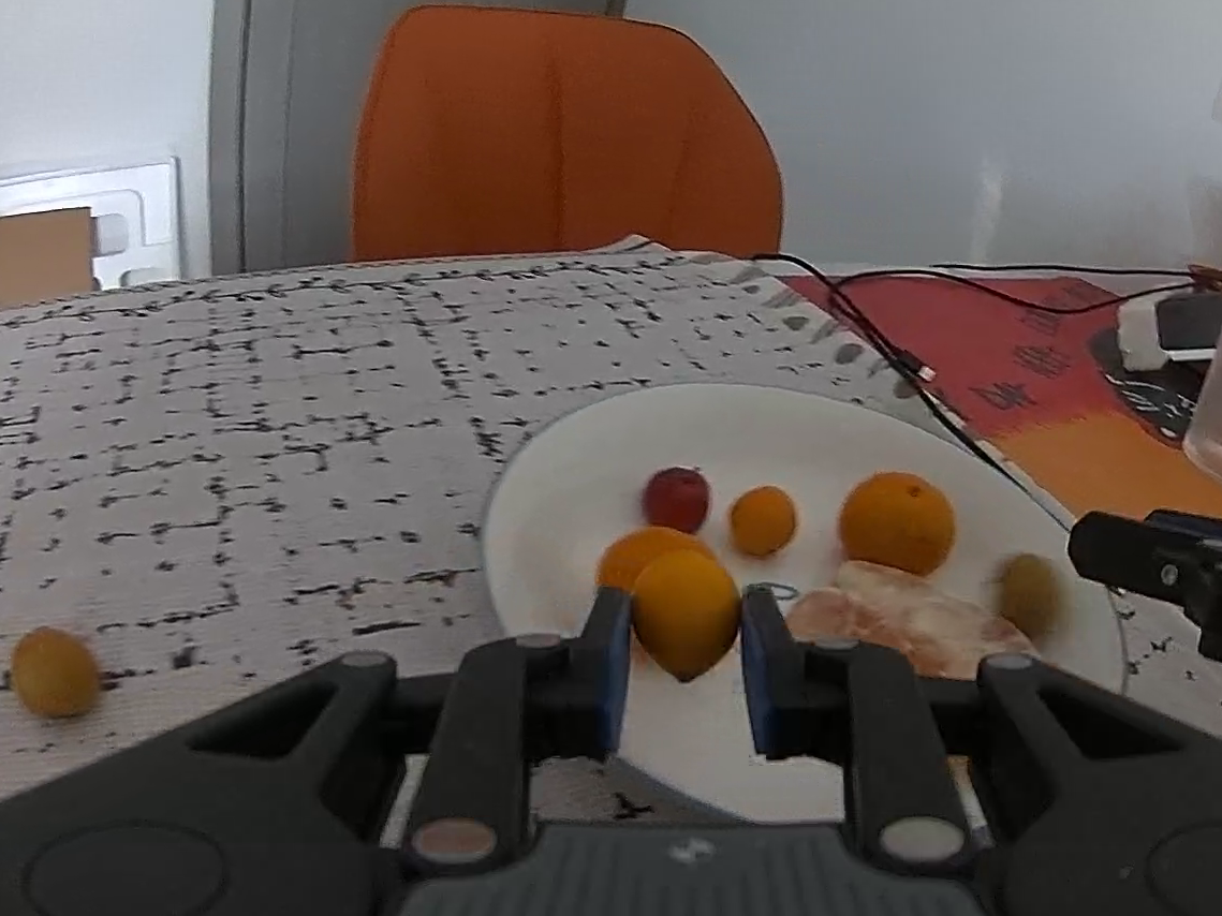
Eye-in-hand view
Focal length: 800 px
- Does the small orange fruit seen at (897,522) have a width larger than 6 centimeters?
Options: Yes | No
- No
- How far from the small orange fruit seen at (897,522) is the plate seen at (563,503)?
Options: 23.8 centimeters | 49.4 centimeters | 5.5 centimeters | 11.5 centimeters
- 11.5 centimeters
